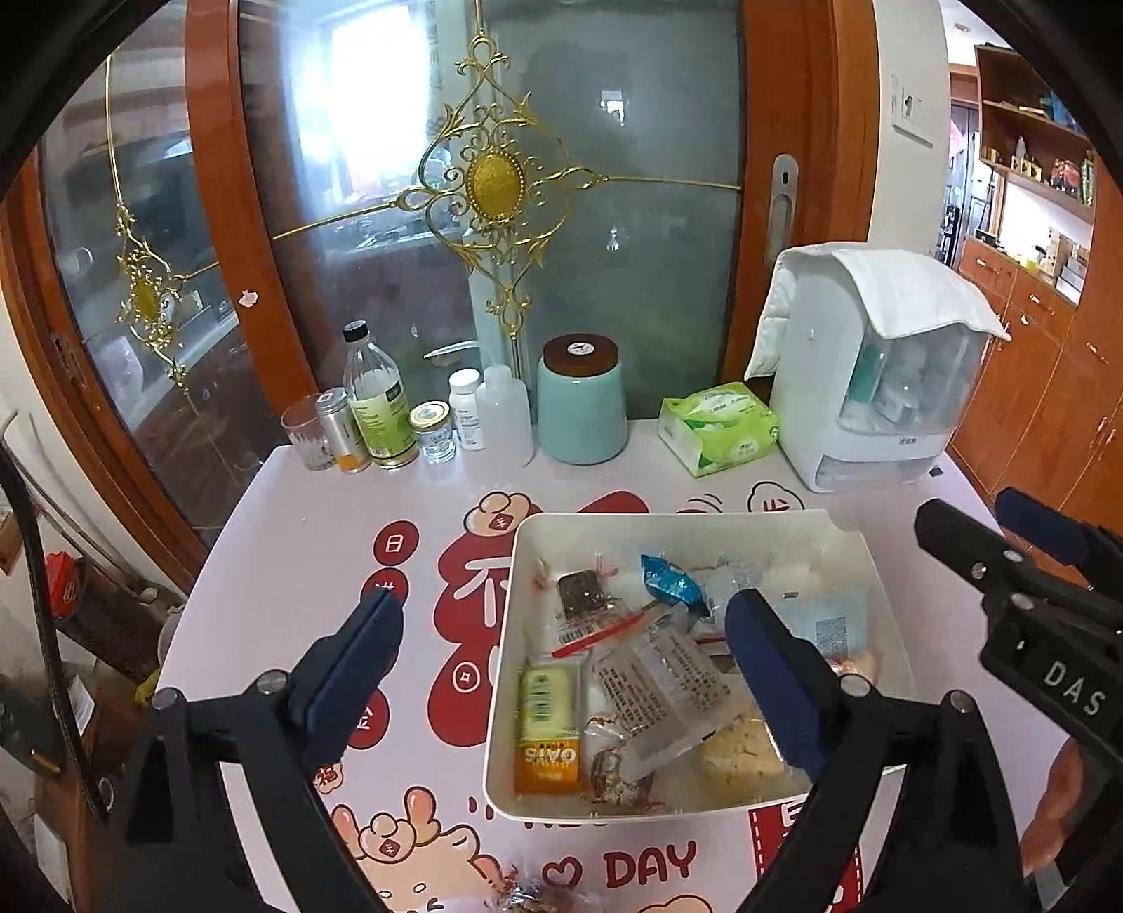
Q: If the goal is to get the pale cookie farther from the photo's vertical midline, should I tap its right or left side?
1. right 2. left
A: 2. left
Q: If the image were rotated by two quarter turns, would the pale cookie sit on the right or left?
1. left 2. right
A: 1. left
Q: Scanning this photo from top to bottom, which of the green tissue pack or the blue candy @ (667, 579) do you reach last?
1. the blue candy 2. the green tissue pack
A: 1. the blue candy
